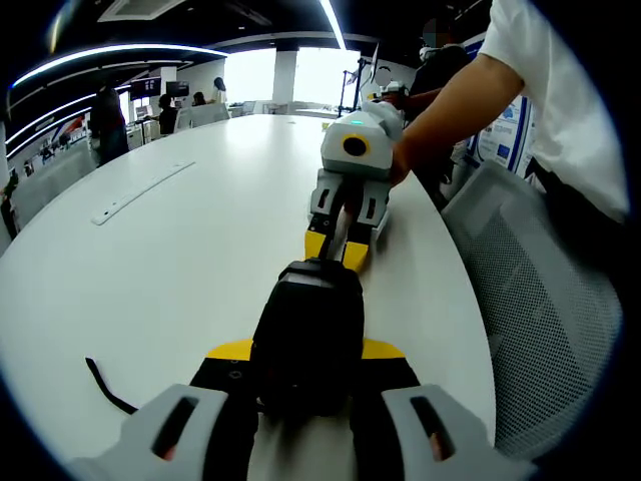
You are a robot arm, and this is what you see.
**Which of these two is further from the camera: point 256,237, point 400,211?
A: point 400,211 B: point 256,237**
A

**Along the viewing direction, how far away is point 275,88?
A: 2458 mm B: 8282 mm C: 4512 mm**
C

**How much farther from the viewer is point 298,67 than point 444,281?
A: 6813 mm B: 21033 mm C: 11970 mm D: 3877 mm**
D

**Tell me the distance from the viewpoint to point 305,131.
A: 880 mm B: 459 mm C: 1687 mm**
A

**What distance is point 256,128 from the camera at?
A: 339 mm B: 888 mm C: 1437 mm D: 548 mm**
B

**how far between point 400,211 and point 305,131
A: 740 mm B: 1385 mm**
A

**What distance separates point 298,67 from point 444,281?
A: 6121 mm B: 3209 mm**
A

